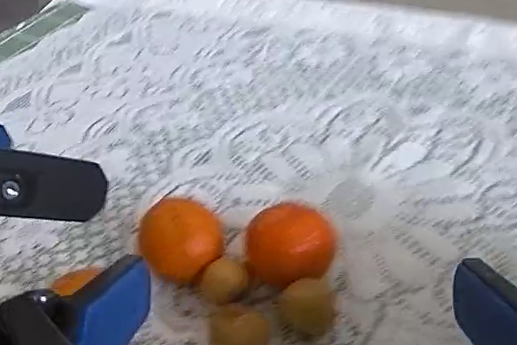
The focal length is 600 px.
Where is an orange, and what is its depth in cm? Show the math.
Position in the image: (292, 240)
Opposite edges: (247, 255), (334, 231)
Span in pixels = √((334 − 247)² + (255 − 231)²) = 90 px
True span ≈ 4.4 cm
Depth = focal length × true span ÷ span in pixels = 600 × 4.4 ÷ 90 = 29.3 cm
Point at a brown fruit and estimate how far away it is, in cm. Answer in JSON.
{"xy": [239, 330], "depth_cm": 25.3}
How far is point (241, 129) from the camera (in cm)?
43.2
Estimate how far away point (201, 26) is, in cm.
60.6
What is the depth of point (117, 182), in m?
0.39
